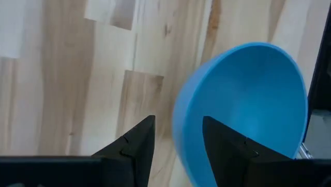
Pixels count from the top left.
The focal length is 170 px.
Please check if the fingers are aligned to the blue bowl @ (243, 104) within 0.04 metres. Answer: No
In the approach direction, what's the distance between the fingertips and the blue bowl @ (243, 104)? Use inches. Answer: 3.7
